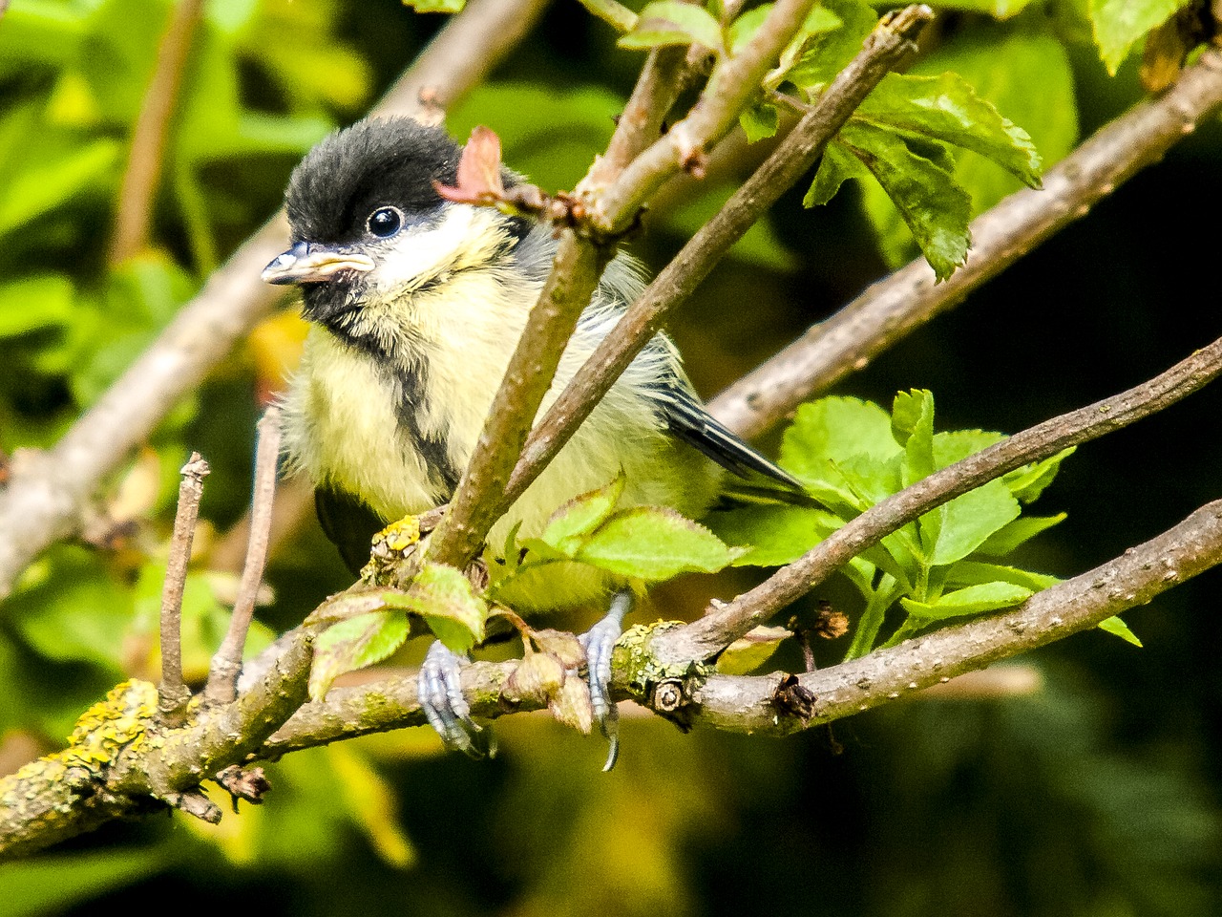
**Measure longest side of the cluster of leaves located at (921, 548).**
50 mm

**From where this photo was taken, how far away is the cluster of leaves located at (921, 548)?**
235 mm

